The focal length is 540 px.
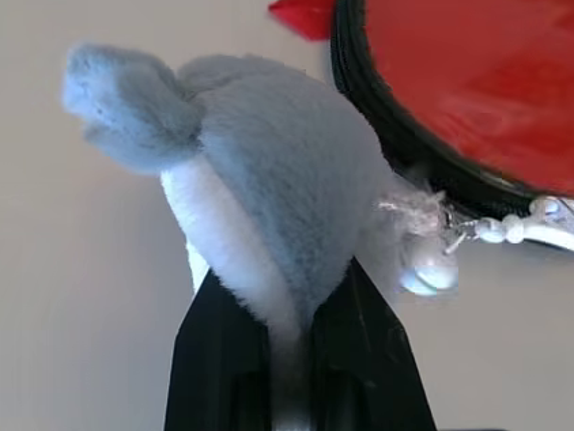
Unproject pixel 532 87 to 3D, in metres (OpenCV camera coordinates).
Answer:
(0.094, -0.049, 0.215)

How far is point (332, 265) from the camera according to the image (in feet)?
0.316

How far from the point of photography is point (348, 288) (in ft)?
0.321

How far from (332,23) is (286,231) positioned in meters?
0.166

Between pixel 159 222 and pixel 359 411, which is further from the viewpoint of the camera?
pixel 159 222

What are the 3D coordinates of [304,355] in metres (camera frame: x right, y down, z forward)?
(0.003, 0.024, 0.092)

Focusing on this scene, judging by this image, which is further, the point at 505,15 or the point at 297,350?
the point at 505,15

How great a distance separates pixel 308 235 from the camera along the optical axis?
94 mm

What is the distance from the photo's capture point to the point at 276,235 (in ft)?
0.302

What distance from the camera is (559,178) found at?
0.198 m

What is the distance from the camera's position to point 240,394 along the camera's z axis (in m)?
0.079

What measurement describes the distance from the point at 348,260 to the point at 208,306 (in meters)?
0.028

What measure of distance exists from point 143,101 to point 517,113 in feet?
0.539

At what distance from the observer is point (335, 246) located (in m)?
0.097

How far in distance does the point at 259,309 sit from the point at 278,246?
0.011m

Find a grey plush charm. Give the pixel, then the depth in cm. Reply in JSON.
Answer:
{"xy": [241, 174], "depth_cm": 9.2}

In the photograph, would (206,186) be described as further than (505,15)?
No

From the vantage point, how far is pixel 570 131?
0.207 m
